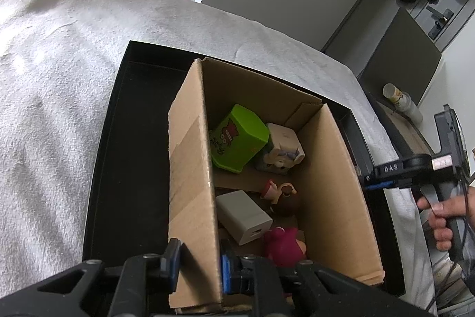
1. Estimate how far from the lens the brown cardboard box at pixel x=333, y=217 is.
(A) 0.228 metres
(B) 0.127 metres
A
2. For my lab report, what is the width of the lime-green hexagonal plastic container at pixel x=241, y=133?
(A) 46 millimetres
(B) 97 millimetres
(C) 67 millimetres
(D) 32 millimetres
A
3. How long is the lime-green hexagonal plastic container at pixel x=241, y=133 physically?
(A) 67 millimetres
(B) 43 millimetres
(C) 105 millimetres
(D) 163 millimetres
A
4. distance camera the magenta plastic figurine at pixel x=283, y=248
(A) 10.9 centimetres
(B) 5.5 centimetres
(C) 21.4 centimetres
C
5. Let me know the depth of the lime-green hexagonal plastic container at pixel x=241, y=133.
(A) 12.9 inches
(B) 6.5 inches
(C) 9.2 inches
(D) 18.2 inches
C
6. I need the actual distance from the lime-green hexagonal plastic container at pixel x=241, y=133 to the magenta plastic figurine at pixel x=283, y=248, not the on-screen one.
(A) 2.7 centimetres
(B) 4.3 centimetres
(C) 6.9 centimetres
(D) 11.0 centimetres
D
